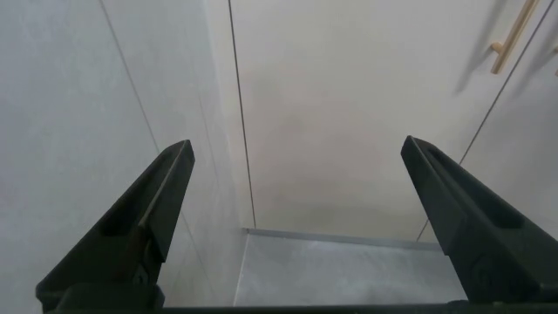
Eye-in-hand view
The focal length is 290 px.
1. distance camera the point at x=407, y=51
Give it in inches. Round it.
16 in
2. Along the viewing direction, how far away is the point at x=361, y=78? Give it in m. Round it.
0.44 m
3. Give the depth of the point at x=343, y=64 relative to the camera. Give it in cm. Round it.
42 cm
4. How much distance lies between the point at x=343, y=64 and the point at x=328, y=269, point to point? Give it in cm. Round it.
51 cm
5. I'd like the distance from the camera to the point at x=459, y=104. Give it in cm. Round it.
45 cm
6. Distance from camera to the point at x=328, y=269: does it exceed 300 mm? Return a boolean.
true
